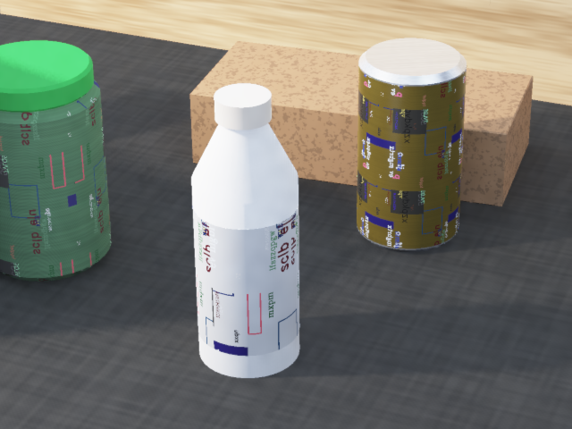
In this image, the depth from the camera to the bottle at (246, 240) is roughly 0.833 meters.
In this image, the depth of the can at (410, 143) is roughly 0.953 meters.
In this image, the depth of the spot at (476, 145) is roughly 1.029 meters.
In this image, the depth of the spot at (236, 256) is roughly 0.838 meters.
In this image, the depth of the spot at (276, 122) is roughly 1.068 meters.
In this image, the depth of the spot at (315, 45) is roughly 1.328 meters.
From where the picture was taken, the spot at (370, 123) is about 0.961 meters away.
